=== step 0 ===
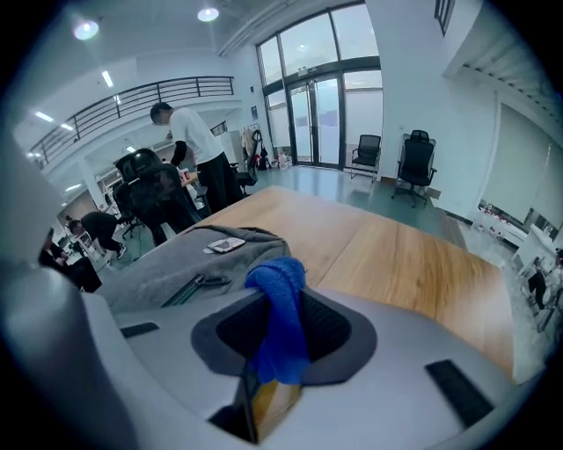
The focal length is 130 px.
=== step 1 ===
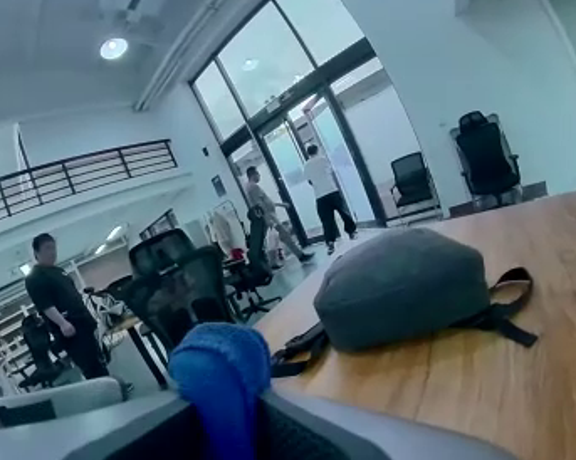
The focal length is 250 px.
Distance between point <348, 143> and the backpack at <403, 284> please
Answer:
4.19 m
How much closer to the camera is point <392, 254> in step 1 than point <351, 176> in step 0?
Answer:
2.40 m
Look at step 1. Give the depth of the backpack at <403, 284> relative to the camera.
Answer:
0.41 m
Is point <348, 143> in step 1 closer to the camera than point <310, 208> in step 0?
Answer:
No
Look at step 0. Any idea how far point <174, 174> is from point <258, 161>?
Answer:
4.07 m
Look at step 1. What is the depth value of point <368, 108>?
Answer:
3.92 m
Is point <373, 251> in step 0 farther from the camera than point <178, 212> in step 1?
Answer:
No
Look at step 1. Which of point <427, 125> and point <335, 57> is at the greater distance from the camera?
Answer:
Point <335, 57>
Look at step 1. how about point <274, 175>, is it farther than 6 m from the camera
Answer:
No
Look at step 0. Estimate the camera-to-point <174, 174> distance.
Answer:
0.67 m
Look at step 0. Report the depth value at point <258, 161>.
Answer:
4.32 m
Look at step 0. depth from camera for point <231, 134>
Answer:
4.56 m
